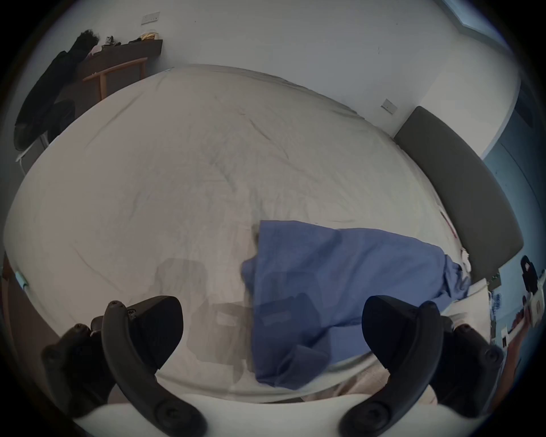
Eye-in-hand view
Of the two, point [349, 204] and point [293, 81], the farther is point [293, 81].
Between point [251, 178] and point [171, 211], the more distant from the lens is point [251, 178].
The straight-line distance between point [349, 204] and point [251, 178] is 18.1 centimeters.
